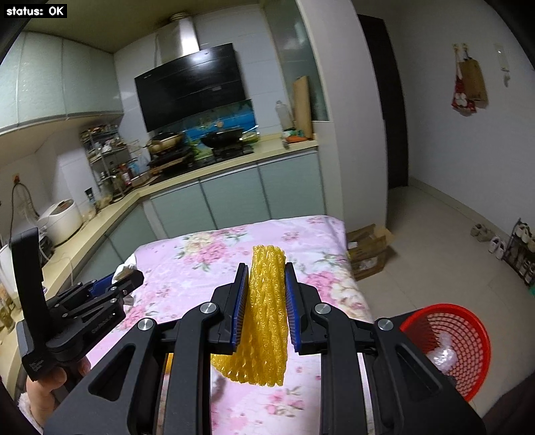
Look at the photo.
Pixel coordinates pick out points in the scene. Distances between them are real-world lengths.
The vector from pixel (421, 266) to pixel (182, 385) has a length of 1476 mm.
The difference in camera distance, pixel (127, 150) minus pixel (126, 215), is 463 mm.
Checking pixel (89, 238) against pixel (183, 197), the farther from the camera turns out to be pixel (183, 197).
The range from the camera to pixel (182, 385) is 39 mm.
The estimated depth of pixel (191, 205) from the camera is 1249 mm.
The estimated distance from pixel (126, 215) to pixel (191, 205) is 424 mm.
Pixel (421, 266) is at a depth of 1045 mm.
